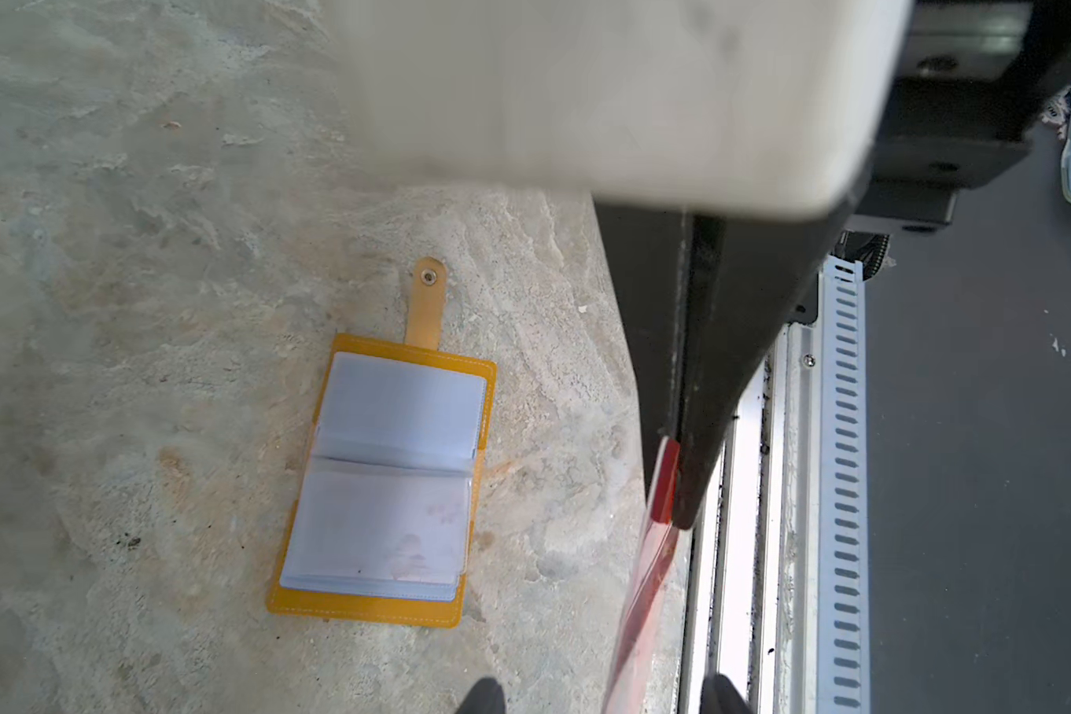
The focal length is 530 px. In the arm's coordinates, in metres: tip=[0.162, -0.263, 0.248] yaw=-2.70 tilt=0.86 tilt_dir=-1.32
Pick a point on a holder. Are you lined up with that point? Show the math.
Holder: pixel (388, 470)
Going straight down, the gripper lands at: (506, 649)
Offset right in the image: about -0.078 m
Offset up in the image: about 0.095 m
Image right, in the arm's axes = (cos(yaw), sin(yaw)) = (cos(-2.70), sin(-2.70)) = (-0.904, -0.427)
Image up, in the arm's axes = (-sin(yaw), cos(yaw)) = (0.427, -0.904)
Move = offset right * image right + offset up * image up = -0.078 * (-0.904, -0.427) + 0.095 * (0.427, -0.904) = (0.111, -0.053) m
Goal = tip + move = (0.162, -0.263) + (0.111, -0.053) = (0.273, -0.316) m
Distance to move = sqrt(0.111^2 + (-0.053)^2) = 0.123 m
Lined up (within 0.02 m)? 0.123 >= 0.02, so no
